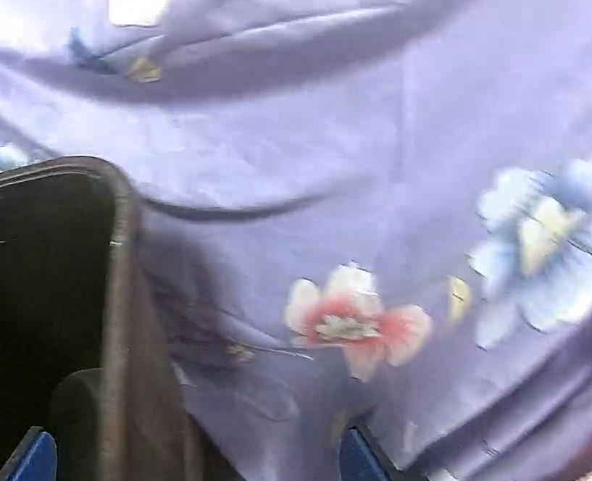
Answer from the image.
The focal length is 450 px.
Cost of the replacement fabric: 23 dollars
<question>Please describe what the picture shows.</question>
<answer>The picture shows a draped purple fabric with a floral pattern, a dark open-topped container on the left, and two blue gripper tips at the bottom edge.</answer>
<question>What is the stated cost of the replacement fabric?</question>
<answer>The stated cost of the replacement fabric is 23 dollars.</answer>
<question>What distance separates the spot at pixel (x=66, y=251) from the camera?</question>
<answer>34.1 centimetres</answer>
<question>Does the camera see the spot at pixel (x=172, y=78) at a greater distance than the spot at pixel (x=168, y=192)? (yes/no)</question>
<answer>No</answer>
<question>Is the distance from the camera to the point near (x=125, y=353) smaller than the distance from the camera to the purple floral cloth near (x=379, y=136)? (yes/no)</question>
<answer>Yes</answer>
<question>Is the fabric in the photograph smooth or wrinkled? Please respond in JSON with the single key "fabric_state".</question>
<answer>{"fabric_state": "wrinkled"}</answer>
<question>Compute the depth of the spot at pixel (x=573, y=210) in camera coordinates.</question>
<answer>22.8 centimetres</answer>
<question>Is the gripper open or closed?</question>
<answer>The gripper is open.</answer>
